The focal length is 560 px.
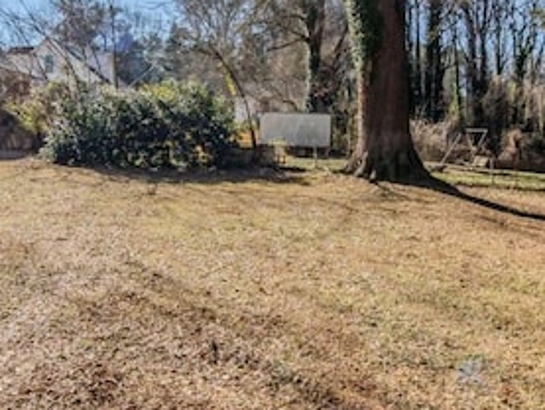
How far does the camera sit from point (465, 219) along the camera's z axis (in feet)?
23.3

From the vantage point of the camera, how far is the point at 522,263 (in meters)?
5.21

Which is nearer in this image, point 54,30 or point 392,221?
point 392,221

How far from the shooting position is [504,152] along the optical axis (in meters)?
20.9

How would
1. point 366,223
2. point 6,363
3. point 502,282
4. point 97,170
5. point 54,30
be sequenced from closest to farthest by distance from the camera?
point 6,363 → point 502,282 → point 366,223 → point 97,170 → point 54,30

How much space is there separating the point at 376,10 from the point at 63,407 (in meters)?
8.57

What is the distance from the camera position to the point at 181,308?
351cm

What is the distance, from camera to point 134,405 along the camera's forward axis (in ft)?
7.70

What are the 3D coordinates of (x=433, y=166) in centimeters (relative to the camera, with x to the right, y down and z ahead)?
(395, -104, 1463)

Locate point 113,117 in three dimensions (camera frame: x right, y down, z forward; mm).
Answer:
(-3362, -1848, 11252)

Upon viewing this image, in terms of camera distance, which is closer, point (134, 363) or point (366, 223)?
point (134, 363)

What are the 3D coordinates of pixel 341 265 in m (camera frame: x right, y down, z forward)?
(0.54, 0.47, 4.80)

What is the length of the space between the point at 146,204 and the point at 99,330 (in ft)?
14.4

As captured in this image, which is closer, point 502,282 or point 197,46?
point 502,282

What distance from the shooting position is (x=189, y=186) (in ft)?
30.3

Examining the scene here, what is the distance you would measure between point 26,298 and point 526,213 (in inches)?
266

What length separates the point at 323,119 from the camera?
14.4 meters

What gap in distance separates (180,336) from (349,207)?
4.71 m

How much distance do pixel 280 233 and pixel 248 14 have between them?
15769 mm

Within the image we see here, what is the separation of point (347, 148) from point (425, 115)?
7.85 m

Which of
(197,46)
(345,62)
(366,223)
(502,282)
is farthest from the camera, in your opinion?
(345,62)

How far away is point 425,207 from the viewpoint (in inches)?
305

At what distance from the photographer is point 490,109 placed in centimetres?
2324
